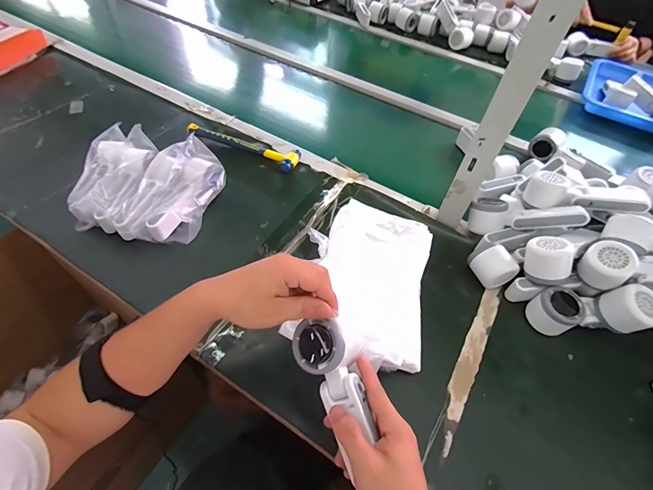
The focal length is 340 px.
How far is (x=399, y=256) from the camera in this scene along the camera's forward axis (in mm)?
512

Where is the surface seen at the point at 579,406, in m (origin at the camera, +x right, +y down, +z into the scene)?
(0.350, 0.223, 0.477)

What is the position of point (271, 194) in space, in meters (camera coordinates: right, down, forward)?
(-0.104, -0.094, 0.646)

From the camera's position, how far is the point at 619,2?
1181 millimetres

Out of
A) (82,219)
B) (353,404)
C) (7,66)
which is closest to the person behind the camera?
(353,404)

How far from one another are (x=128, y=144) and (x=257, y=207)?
0.24 meters

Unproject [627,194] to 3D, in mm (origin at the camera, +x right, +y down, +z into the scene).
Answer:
(478, -80, 547)

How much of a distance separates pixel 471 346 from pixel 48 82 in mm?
1063

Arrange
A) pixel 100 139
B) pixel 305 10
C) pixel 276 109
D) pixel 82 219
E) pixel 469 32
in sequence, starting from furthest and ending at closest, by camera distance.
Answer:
pixel 276 109 > pixel 305 10 > pixel 469 32 > pixel 100 139 > pixel 82 219

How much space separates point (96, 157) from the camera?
0.59 metres

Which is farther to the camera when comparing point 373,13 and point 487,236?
point 373,13

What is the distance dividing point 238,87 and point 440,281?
2082 millimetres

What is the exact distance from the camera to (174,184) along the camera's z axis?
1.846 ft

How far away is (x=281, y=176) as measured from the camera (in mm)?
674

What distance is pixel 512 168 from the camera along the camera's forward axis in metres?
0.68

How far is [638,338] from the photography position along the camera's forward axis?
1.665 ft

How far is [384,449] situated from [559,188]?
489 mm

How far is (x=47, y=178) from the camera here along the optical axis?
61.5 centimetres

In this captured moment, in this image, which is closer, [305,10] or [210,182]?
[210,182]

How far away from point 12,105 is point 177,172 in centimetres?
48.8

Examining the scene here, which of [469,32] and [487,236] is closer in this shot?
[487,236]

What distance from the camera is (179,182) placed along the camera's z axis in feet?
1.86

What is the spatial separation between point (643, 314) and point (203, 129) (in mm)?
790
